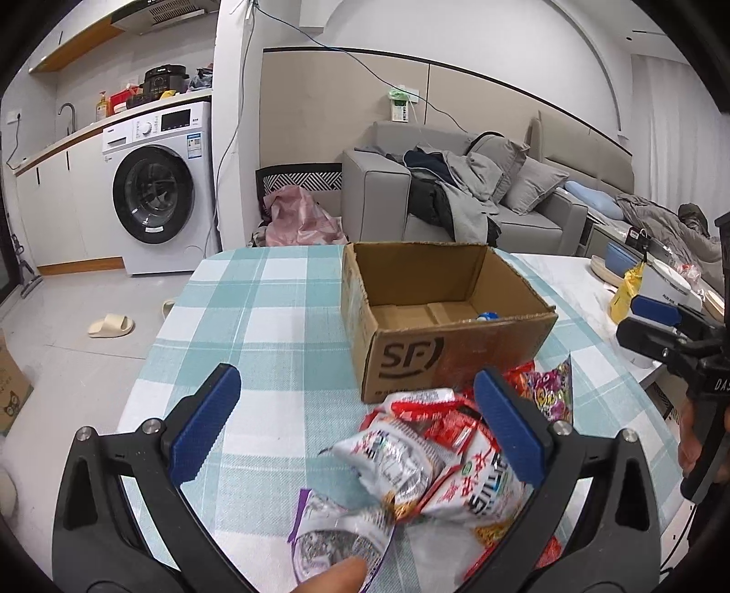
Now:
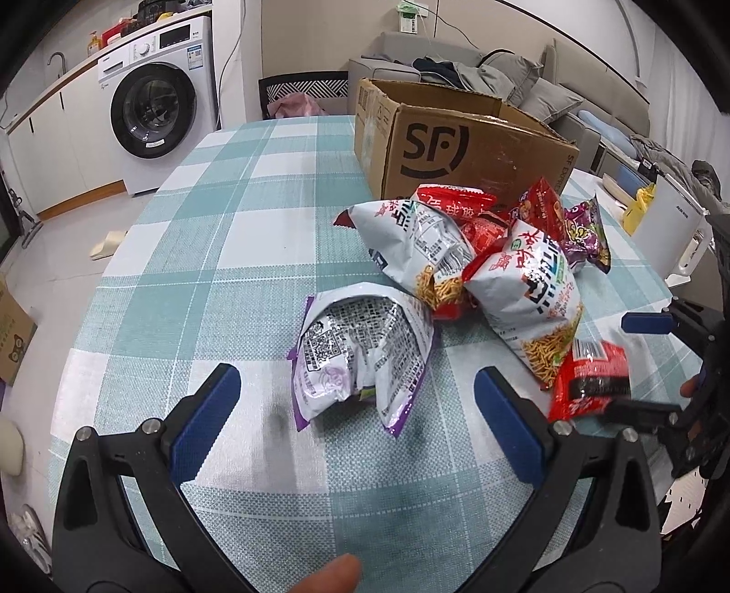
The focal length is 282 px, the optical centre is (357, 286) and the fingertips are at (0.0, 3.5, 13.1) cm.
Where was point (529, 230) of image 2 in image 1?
[482, 449]
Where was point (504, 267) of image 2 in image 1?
[450, 498]
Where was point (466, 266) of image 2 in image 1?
[422, 492]
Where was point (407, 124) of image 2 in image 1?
[384, 345]
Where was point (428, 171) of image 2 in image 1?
[404, 374]
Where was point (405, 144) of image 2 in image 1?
[383, 358]
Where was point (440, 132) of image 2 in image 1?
[415, 346]
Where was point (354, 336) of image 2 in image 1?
[333, 543]
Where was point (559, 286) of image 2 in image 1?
[498, 498]
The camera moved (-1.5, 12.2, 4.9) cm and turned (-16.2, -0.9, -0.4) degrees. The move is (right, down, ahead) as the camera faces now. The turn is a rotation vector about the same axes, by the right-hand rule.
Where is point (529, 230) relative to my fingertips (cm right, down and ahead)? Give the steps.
In image 1: (482, 449)
Lens distortion: too large to triangulate
Estimated depth ≈ 17.1 cm
Right of the camera ≈ 12.2 cm
Down from the camera ≈ -4.0 cm
From the fingertips = (right, down, depth) - fingertips = (12.2, -4.0, 17.1) - (0.0, 3.5, 13.1) = (12.2, -7.5, 4.0) cm
Between the fingers? no
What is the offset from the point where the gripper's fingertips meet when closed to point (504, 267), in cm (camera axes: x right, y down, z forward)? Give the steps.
In image 1: (450, 498)
Lens distortion: too large to triangulate
Estimated depth ≈ 15.1 cm
Right of the camera ≈ 8.7 cm
Down from the camera ≈ -1.1 cm
From the fingertips = (right, down, depth) - fingertips = (8.7, -1.1, 15.1) - (0.0, 3.5, 13.1) = (8.7, -4.6, 2.0) cm
Between the fingers? no
